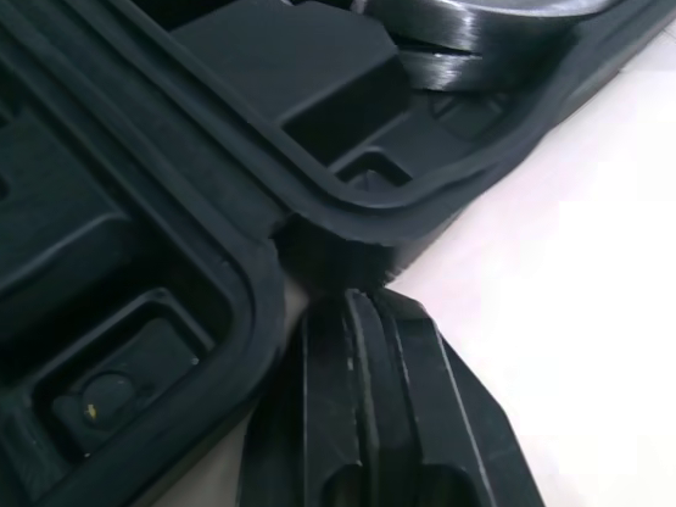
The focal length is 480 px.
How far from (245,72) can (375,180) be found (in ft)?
0.106

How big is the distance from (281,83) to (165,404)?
2.29 inches

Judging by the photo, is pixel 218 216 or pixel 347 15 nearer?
pixel 218 216

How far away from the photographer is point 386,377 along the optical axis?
64 millimetres

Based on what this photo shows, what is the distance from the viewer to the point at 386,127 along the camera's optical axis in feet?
0.330

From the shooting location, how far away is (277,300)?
2.59 inches

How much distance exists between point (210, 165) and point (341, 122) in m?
0.029

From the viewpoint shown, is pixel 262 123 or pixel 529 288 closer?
pixel 262 123

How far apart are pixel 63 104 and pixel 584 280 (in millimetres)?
109

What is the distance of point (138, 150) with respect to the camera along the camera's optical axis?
0.076 meters

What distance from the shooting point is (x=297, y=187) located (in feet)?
0.241

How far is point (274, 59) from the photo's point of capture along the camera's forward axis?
0.296 ft

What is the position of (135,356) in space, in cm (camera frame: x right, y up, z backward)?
(-3.3, -1.7, -7.8)

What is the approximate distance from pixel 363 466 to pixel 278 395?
1.5 centimetres

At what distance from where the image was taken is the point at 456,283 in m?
0.103

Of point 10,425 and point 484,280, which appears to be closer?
point 10,425

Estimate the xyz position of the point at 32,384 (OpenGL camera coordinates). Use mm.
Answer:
(-49, -21, -74)

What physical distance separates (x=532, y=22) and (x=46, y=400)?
116 millimetres

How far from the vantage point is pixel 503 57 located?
10.4cm

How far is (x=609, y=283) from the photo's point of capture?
10.7 centimetres

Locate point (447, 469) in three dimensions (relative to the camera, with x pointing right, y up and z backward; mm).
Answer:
(13, -25, -55)
